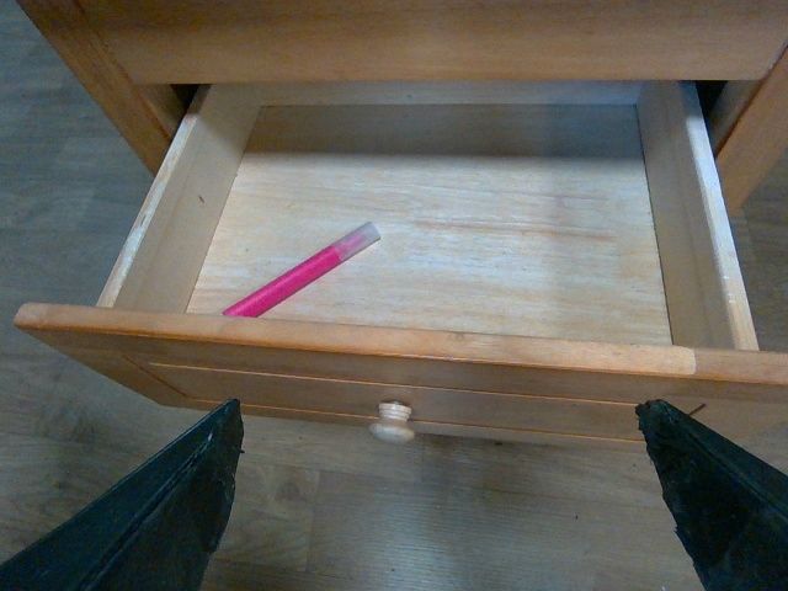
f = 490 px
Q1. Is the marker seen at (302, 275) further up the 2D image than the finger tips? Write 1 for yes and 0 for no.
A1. 1

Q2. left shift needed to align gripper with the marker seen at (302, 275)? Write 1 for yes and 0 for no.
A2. 1

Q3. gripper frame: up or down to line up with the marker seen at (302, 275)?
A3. down

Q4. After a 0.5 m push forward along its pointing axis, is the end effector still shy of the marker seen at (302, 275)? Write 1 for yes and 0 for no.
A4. 0

